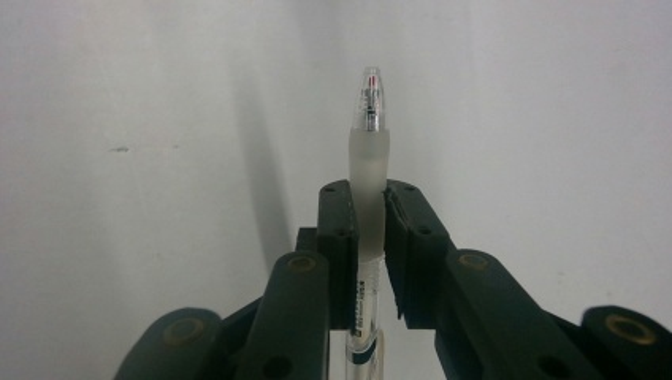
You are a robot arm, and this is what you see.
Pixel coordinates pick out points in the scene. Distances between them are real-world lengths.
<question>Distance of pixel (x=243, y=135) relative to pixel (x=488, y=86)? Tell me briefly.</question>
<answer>Approximately 12.8 cm.</answer>
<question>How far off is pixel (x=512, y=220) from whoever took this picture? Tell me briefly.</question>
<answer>Roughly 19.4 cm.</answer>
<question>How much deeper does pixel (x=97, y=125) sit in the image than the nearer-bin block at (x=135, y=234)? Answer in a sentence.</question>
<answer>I'd need a view that shows the nearer-bin block, and this one doesn't.</answer>
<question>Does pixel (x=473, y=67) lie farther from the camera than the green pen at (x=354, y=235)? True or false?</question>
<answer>I don't see a green pen.</answer>
